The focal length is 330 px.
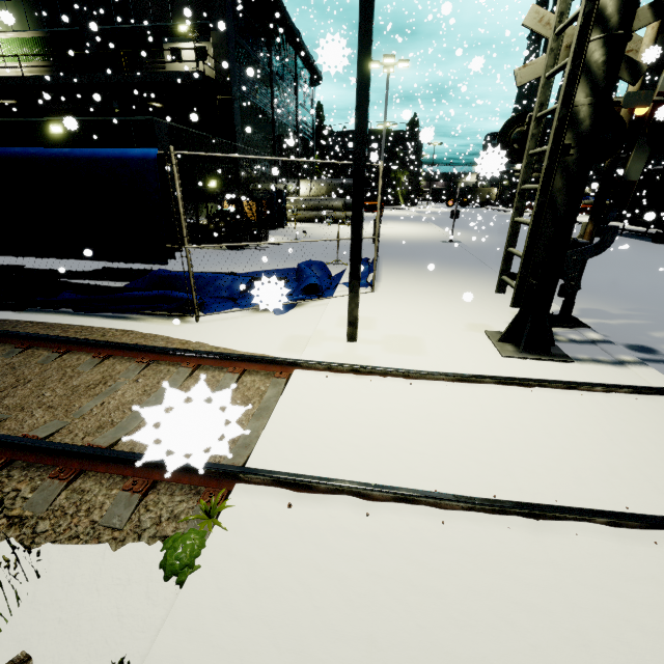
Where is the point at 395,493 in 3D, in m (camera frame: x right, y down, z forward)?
(0.53, 1.34, 2.76)

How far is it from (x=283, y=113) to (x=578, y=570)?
34.8 metres

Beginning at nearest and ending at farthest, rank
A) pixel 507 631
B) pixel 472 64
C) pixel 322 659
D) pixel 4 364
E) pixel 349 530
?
pixel 322 659 < pixel 507 631 < pixel 349 530 < pixel 472 64 < pixel 4 364

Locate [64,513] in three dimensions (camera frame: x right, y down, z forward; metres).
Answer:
(-2.24, 1.52, 2.79)

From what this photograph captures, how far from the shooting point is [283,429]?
3656mm

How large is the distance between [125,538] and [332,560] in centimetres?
166

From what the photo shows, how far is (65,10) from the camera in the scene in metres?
19.2

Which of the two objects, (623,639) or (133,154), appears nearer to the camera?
(623,639)

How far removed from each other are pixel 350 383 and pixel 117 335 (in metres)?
4.51

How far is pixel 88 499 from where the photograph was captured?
2.89 metres

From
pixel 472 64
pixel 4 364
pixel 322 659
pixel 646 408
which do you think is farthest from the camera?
pixel 4 364

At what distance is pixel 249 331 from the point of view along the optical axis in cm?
655

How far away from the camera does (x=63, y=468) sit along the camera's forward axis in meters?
3.05

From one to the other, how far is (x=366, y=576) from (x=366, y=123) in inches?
197

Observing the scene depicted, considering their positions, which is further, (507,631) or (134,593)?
(134,593)

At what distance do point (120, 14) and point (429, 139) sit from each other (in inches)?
1001

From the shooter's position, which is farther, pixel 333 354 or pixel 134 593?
pixel 333 354

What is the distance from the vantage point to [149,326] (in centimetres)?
670

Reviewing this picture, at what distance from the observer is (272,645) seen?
75.4 inches

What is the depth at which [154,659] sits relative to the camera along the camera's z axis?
1849 millimetres

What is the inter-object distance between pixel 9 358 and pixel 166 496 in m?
4.20

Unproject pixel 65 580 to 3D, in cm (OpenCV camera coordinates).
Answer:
(-188, 176, 235)

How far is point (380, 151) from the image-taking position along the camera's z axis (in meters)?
56.8
